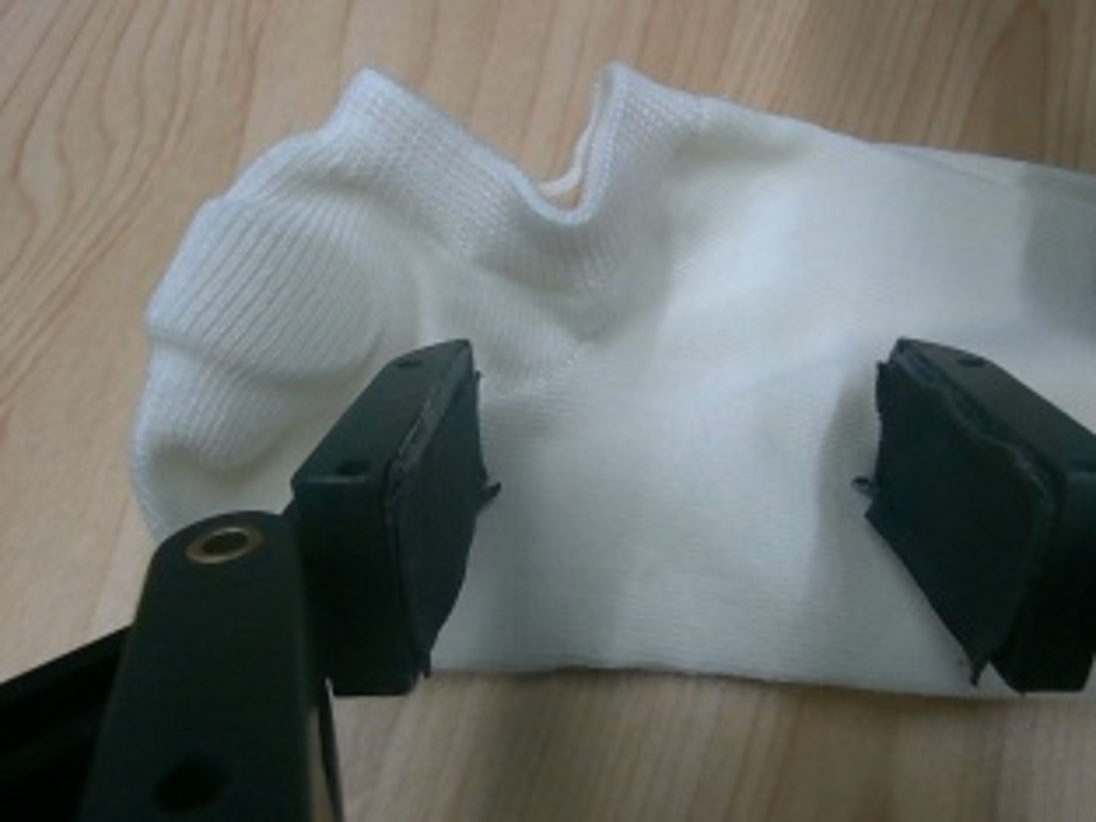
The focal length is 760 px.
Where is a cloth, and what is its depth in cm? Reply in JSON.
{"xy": [684, 288], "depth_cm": 10.6}
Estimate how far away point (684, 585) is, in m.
0.092
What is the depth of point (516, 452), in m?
0.098
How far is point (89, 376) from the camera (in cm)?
11.7
